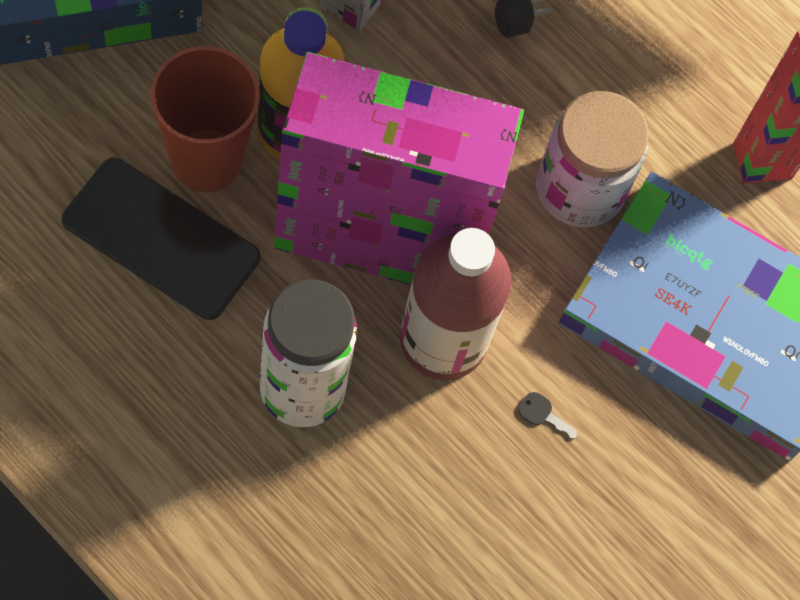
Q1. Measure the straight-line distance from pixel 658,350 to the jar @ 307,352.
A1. Looks like 0.30 m.

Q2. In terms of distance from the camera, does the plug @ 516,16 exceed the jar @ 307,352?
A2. Yes.

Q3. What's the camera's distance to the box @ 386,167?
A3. Roughly 1.29 m from the viewpoint.

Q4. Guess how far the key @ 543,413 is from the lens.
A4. Roughly 1.43 m.

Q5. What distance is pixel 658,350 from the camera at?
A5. Pixel 658,350 sits about 1.43 m away.

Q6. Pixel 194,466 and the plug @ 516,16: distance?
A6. That's roughly 0.44 m.

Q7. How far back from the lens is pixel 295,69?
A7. It's 1.37 m away.

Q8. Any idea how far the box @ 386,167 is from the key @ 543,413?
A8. My estimate is 0.26 m.

